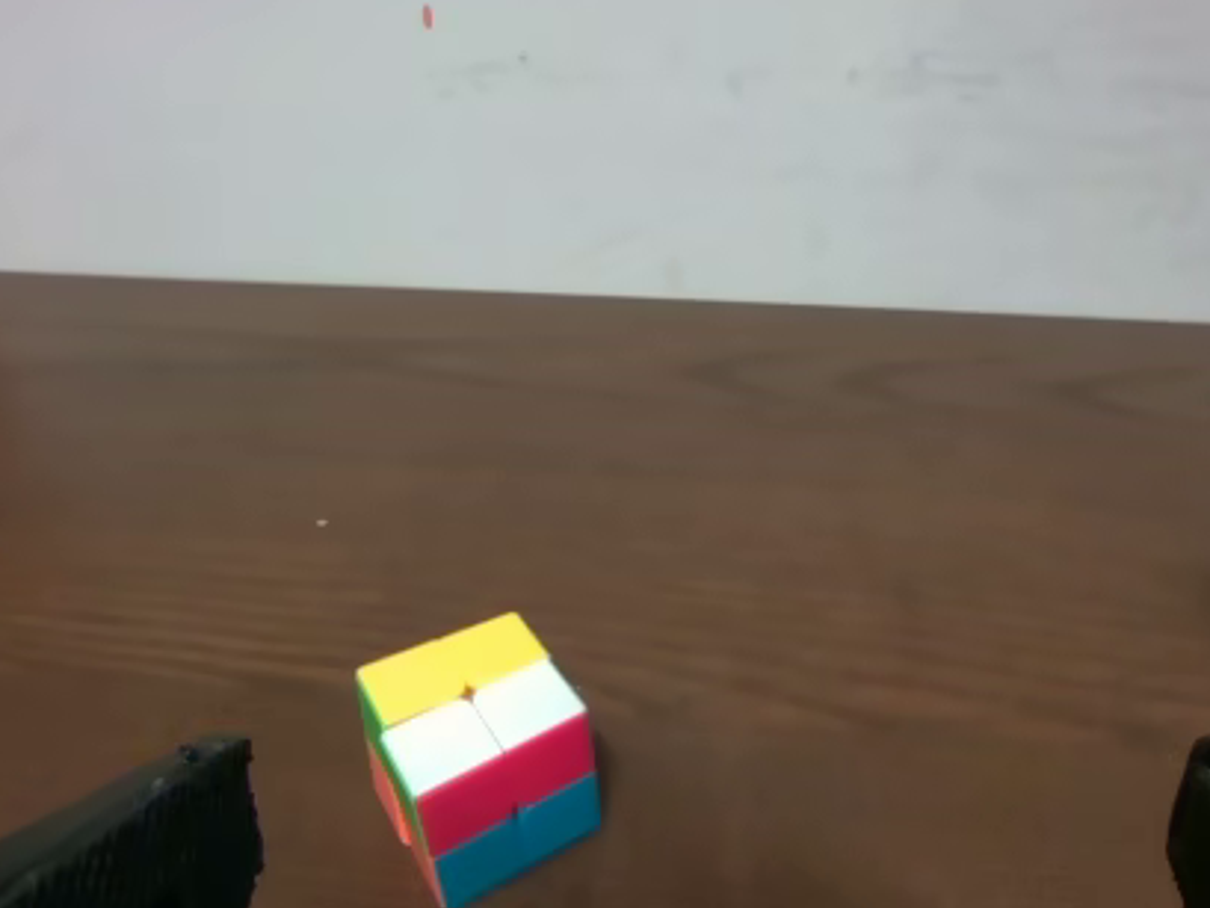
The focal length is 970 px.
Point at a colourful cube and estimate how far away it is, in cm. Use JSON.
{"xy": [480, 755], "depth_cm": 24.1}
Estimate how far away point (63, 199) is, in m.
0.603
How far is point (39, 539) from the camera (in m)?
0.394
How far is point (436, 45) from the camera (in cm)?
53.7
